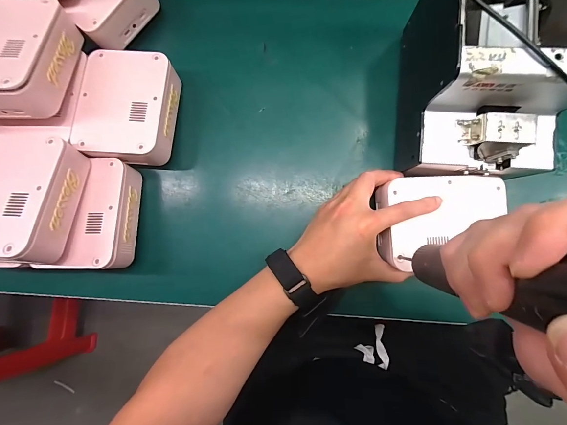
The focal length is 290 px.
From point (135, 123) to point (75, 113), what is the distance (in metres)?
0.077

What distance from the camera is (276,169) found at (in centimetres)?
37.6

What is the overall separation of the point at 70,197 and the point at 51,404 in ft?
5.034

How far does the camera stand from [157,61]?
0.337 meters

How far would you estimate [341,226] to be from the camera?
28.7cm

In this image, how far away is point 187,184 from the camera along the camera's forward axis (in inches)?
14.95

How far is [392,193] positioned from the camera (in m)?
0.306

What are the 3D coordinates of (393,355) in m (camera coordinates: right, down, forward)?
(0.161, 0.209, 0.430)

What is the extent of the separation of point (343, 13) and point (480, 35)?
7.57 inches

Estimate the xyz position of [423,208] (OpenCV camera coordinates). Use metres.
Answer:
(0.140, -0.005, 0.290)

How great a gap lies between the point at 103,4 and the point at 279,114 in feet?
0.785

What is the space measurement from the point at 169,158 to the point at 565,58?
1.255 feet

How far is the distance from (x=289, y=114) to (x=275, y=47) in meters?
0.089

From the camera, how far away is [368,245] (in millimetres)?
286

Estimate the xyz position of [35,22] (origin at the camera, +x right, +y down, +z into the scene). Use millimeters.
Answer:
(-252, -194, 291)

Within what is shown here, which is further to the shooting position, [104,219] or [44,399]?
[44,399]

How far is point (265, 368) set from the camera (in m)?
0.412

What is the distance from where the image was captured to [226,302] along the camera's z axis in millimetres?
309

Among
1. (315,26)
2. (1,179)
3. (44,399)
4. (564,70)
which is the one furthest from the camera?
(44,399)

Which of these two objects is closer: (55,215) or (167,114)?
(55,215)

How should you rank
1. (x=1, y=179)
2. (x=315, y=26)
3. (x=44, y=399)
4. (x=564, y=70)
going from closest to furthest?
(x=564, y=70), (x=1, y=179), (x=315, y=26), (x=44, y=399)

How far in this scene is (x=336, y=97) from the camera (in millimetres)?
377

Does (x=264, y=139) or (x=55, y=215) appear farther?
(x=264, y=139)
